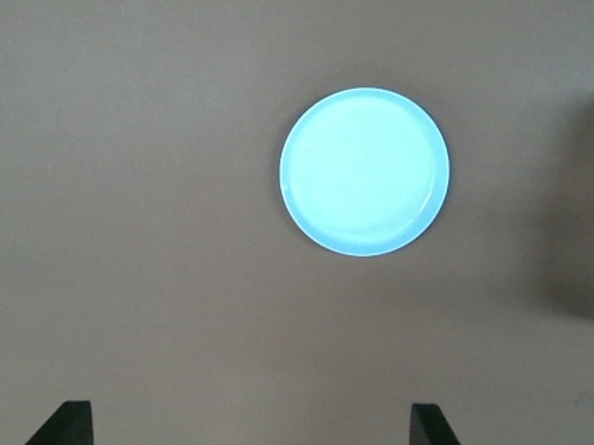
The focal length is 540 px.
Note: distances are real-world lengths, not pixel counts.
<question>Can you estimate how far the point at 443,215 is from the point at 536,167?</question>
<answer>~11.4 centimetres</answer>
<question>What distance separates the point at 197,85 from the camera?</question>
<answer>That's 60.7 centimetres.</answer>
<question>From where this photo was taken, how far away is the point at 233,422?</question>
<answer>The depth is 67.1 centimetres.</answer>
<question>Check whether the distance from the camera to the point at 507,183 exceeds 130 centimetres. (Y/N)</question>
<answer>N</answer>
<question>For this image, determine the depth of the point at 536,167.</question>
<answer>That's 60.3 centimetres.</answer>
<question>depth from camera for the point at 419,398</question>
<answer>It's 65.3 centimetres away.</answer>
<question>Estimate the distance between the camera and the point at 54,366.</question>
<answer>Looks like 67.1 centimetres.</answer>
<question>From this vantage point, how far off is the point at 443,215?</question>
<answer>Somewhere near 61.7 centimetres.</answer>
